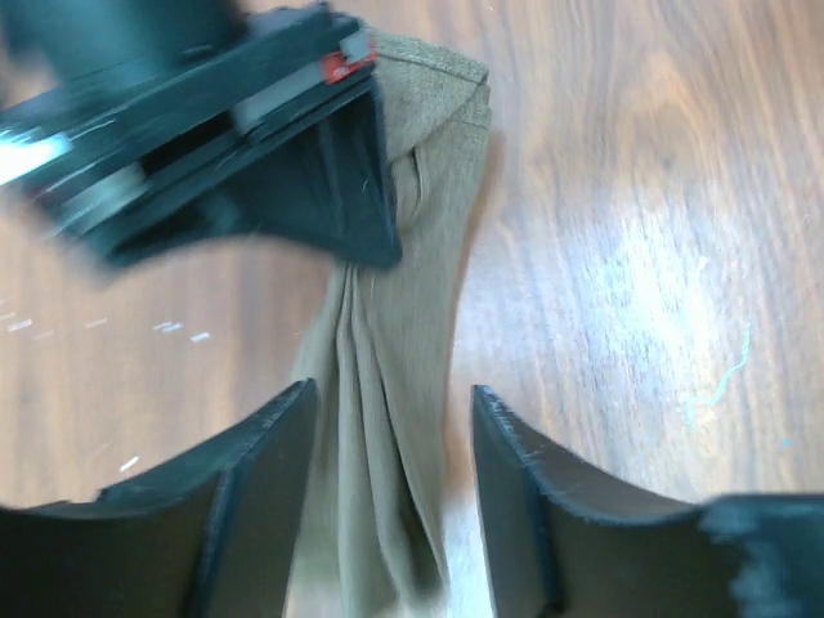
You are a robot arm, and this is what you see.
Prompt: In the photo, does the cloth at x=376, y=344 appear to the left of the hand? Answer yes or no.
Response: Yes.

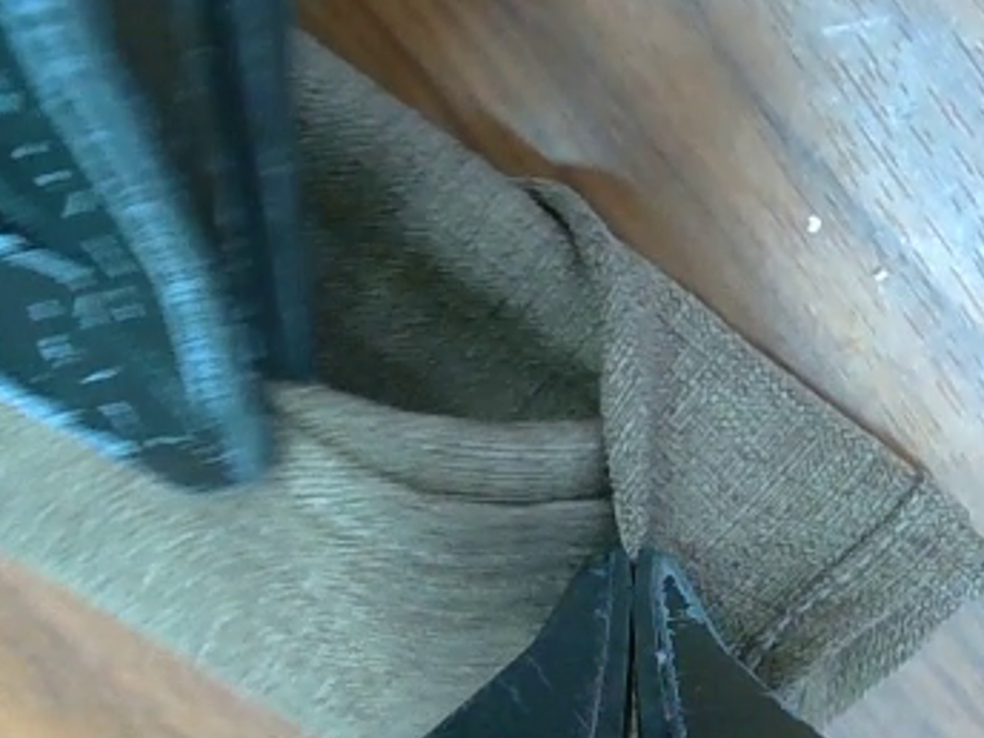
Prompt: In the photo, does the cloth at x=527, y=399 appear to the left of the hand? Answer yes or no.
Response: Yes.

